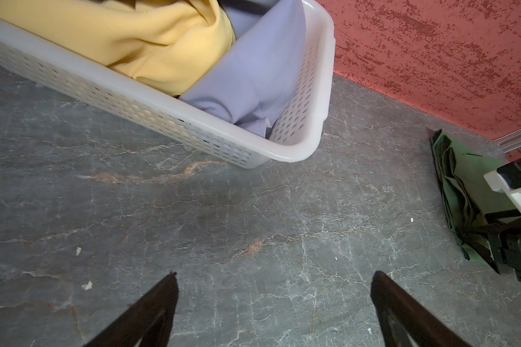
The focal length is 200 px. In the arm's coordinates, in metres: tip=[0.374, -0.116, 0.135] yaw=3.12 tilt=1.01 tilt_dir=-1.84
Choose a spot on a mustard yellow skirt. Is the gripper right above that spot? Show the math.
Mustard yellow skirt: pixel (149, 39)
Spot straight below the gripper: (230, 283)
Error right in the picture ≈ -0.095 m
Error up in the picture ≈ 0.148 m
Picture right, in the arm's axes = (cos(yaw), sin(yaw)) = (cos(3.12), sin(3.12)) = (-1.000, 0.022)
Picture up, in the arm's axes = (-sin(yaw), cos(yaw)) = (-0.022, -1.000)
Move = error right × picture right + error up × picture up = -0.095 × (-1.000, 0.022) + 0.148 × (-0.022, -1.000) = (0.092, -0.150) m
Goal = tip + move = (0.374, -0.116) + (0.092, -0.150) = (0.466, -0.266) m
Length of the move = √(0.092² + (-0.150)²) = 0.176 m
Lined up (within 0.02 m)? 0.176 ≥ 0.02, so no
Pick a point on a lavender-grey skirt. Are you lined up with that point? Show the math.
Lavender-grey skirt: pixel (261, 74)
Spot straight below the gripper: (230, 283)
Error right in the picture ≈ -0.010 m, ignoring height (the point only appears right of the landing spot because of the viewpoint)
Error up in the picture ≈ 0.149 m
Picture right, in the arm's axes = (cos(yaw), sin(yaw)) = (cos(3.12), sin(3.12)) = (-1.000, 0.022)
Picture up, in the arm's axes = (-sin(yaw), cos(yaw)) = (-0.022, -1.000)
Move = error right × picture right + error up × picture up = -0.010 × (-1.000, 0.022) + 0.149 × (-0.022, -1.000) = (0.007, -0.149) m
Goal = tip + move = (0.374, -0.116) + (0.007, -0.149) = (0.381, -0.265) m
Length of the move = √(0.007² + (-0.149)²) = 0.149 m
Lined up (within 0.02 m)? 0.149 ≥ 0.02, so no
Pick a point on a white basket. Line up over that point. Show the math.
White basket: pixel (317, 90)
Spot straight below the gripper: (230, 283)
Error right in the picture ≈ 0.053 m
Error up in the picture ≈ 0.166 m
Picture right, in the arm's axes = (cos(yaw), sin(yaw)) = (cos(3.12), sin(3.12)) = (-1.000, 0.022)
Picture up, in the arm's axes = (-sin(yaw), cos(yaw)) = (-0.022, -1.000)
Move = error right × picture right + error up × picture up = 0.053 × (-1.000, 0.022) + 0.166 × (-0.022, -1.000) = (-0.057, -0.165) m
Goal = tip + move = (0.374, -0.116) + (-0.057, -0.165) = (0.317, -0.281) m
Length of the move = √((-0.057)² + (-0.165)²) = 0.175 m
Lined up before the move (within 0.02 m)? 0.175 ≥ 0.02, so no
